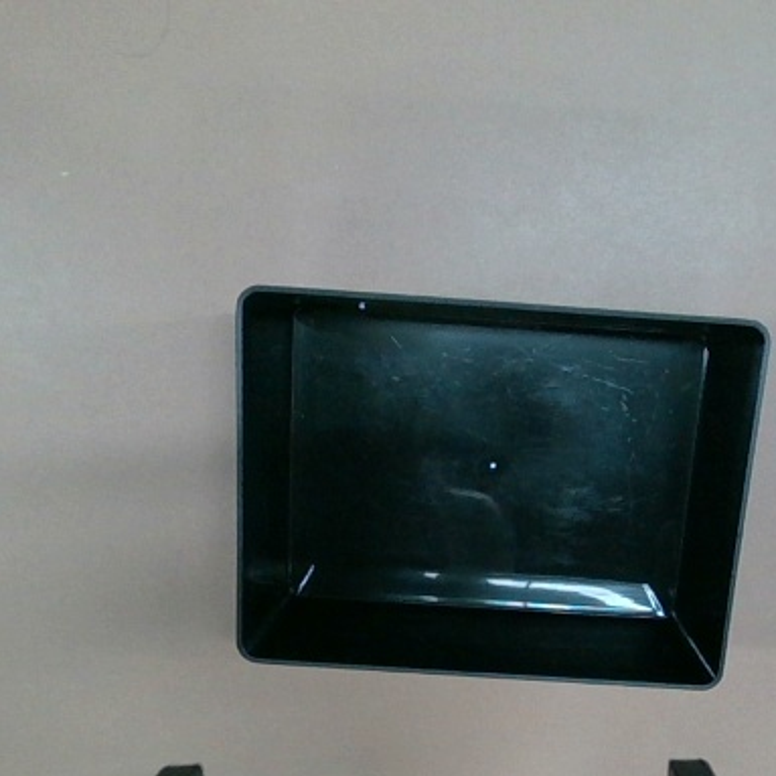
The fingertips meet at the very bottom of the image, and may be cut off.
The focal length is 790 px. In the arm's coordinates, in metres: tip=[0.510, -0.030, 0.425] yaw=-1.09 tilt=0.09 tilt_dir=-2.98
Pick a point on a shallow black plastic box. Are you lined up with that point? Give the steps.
Shallow black plastic box: at (487, 487)
Going straight down, the gripper lands at: (485, 452)
Error right in the picture ≈ 0.001 m
Error up in the picture ≈ -0.026 m
Picture right, in the arm's axes = (cos(yaw), sin(yaw)) = (cos(-1.09), sin(-1.09)) = (0.462, -0.887)
Picture up, in the arm's axes = (-sin(yaw), cos(yaw)) = (0.887, 0.462)
Move = error right × picture right + error up × picture up = 0.001 × (0.462, -0.887) + (-0.026) × (0.887, 0.462) = (-0.023, -0.013) m
Target = tip + move = (0.510, -0.030) + (-0.023, -0.013) = (0.487, -0.043) m
Distance to move = √((-0.023)² + (-0.013)²) = 0.026 m
Lined up (within 0.02 m)? 0.026 ≥ 0.02, so no
